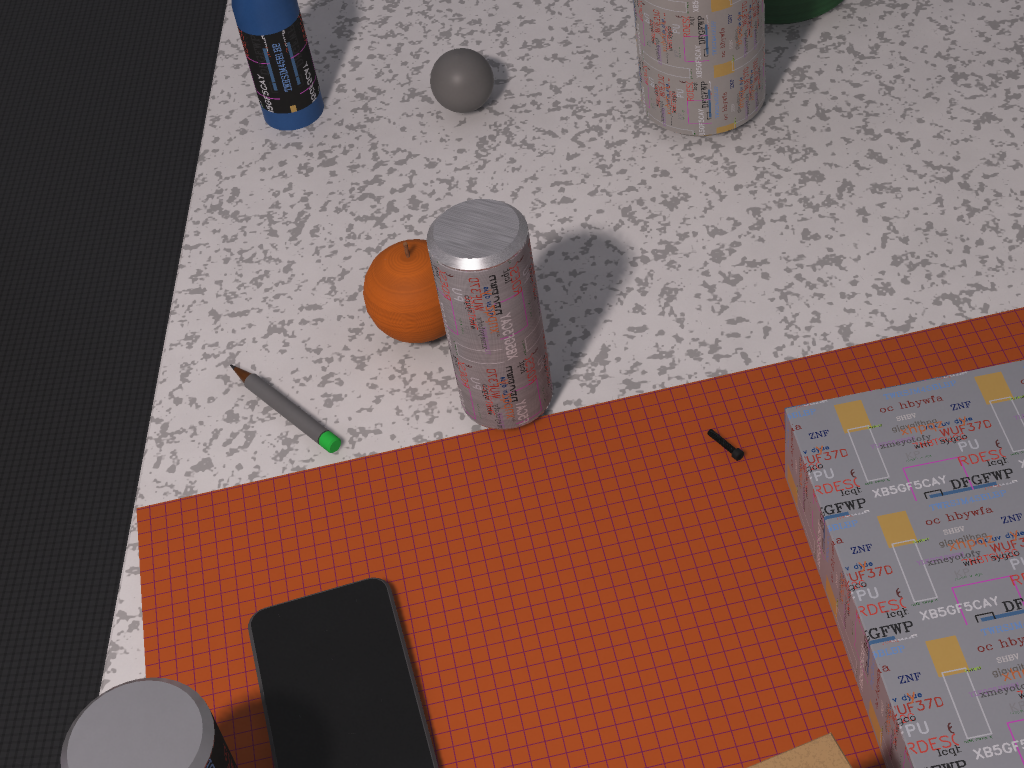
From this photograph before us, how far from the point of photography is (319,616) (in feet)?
2.94

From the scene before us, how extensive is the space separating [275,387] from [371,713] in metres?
0.24

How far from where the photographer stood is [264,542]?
0.94 metres

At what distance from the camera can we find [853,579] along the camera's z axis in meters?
0.81

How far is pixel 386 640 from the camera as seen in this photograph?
88.2 centimetres

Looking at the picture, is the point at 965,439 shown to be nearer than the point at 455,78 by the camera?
Yes

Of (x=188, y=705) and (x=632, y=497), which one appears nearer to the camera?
(x=188, y=705)

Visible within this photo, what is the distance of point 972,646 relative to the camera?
782 mm

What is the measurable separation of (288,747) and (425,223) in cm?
38.4

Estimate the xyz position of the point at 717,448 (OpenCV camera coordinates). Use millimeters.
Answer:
(113, 35, 950)

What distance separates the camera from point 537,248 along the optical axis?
107.6cm

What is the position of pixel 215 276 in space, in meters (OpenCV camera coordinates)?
(-0.187, -0.068, 1.095)

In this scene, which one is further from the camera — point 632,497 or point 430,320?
point 430,320

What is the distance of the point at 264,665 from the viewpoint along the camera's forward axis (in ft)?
2.89

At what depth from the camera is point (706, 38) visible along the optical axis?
3.485ft

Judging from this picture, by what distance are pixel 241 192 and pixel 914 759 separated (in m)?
0.60

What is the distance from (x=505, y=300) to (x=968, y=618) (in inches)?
11.09
